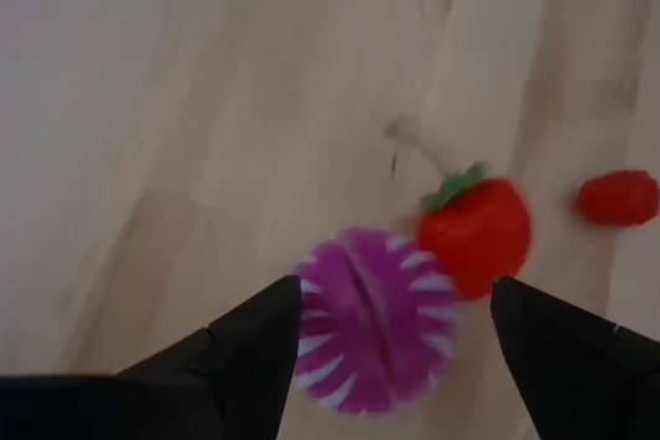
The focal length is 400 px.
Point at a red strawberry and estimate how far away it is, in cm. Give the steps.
Location: (619, 198)
Opposite edges: (618, 171), (618, 224)
Size in the image = 224 - 171 = 53 px
Physical size: about 2.1 cm
Distance = focal length * physical size / size in the image = 400 * 2.1 / 53 = 15.8 cm
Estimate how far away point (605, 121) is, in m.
0.174
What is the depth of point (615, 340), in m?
0.069
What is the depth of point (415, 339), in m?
0.114
